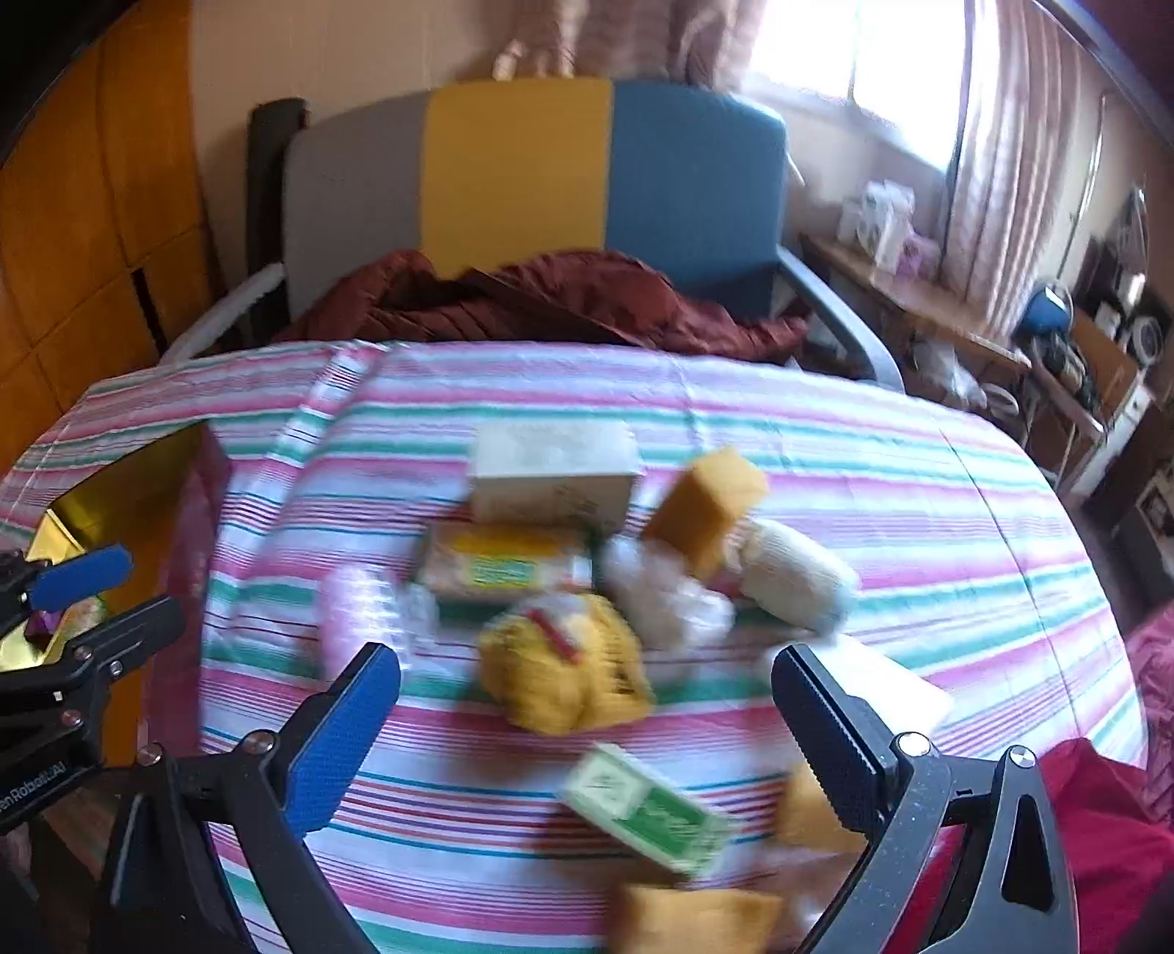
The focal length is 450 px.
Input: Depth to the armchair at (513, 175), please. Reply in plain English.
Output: The camera is 70.1 centimeters from the armchair at (513, 175).
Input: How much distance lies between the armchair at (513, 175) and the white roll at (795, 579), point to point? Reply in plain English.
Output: About 88.6 centimeters.
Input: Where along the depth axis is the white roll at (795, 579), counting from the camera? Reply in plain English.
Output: Roughly 22.4 centimeters from the viewpoint.
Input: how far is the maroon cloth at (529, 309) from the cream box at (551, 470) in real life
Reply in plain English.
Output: The distance is about 33.0 centimeters.
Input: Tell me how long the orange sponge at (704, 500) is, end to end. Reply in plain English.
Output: My estimate is 6.5 centimeters.
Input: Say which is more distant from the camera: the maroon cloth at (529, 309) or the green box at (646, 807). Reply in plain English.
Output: That would be the maroon cloth.
